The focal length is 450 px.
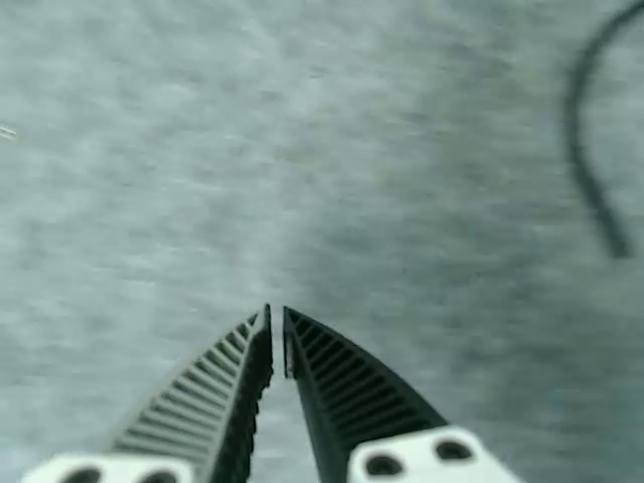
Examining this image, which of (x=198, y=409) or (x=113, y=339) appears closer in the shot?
(x=198, y=409)

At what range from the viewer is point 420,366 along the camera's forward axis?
149mm

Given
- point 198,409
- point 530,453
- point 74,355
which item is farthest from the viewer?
point 74,355

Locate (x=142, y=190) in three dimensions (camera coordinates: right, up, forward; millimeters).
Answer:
(-65, 19, 167)

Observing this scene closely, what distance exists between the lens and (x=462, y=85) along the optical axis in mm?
155

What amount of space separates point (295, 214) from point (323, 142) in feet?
0.09

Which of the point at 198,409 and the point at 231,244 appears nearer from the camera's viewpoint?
the point at 198,409

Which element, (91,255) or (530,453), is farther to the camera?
(91,255)

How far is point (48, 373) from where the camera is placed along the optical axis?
0.541 feet

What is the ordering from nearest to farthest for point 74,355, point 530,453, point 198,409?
point 198,409, point 530,453, point 74,355

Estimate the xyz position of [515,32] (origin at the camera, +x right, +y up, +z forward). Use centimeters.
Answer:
(6.6, 7.1, 15.4)

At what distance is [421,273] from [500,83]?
0.07m

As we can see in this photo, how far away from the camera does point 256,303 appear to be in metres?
0.16

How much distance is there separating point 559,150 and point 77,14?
185mm

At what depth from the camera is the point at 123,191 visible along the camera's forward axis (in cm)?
16.8

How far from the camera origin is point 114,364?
0.532ft

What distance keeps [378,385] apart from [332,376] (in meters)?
0.01

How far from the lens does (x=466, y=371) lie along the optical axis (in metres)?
0.15

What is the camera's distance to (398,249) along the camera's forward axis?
15.3cm

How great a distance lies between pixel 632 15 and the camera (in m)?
0.15

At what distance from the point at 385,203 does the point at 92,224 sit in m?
0.11

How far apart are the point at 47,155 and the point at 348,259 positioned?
0.12 metres

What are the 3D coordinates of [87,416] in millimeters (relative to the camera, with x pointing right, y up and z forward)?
(-82, -62, 162)
